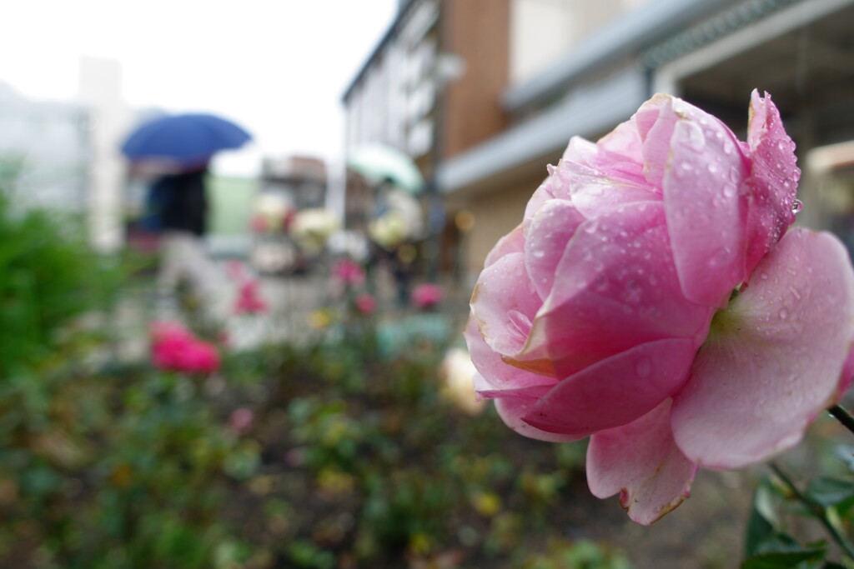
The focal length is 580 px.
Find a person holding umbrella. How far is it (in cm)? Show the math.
Location: (183, 192)
Opposite edges: (181, 115), (205, 306)
Size in pixels = sqrt((205 - 181)^2 + (306 - 115)^2) = 193 px
Physical size: about 157.7 cm
Depth = focal length * physical size / size in pixels = 580 * 157.7 / 193 = 473.9 cm
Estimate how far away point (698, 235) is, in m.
0.965
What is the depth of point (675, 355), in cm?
97.7
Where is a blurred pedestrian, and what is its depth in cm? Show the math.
Location: (183, 234)
Opposite edges: (178, 174), (203, 306)
Size in pixels = sqrt((203 - 178)^2 + (306 - 174)^2) = 134 px
Physical size: about 107.2 cm
Depth = focal length * physical size / size in pixels = 580 * 107.2 / 134 = 464.0 cm
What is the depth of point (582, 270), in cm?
97.1
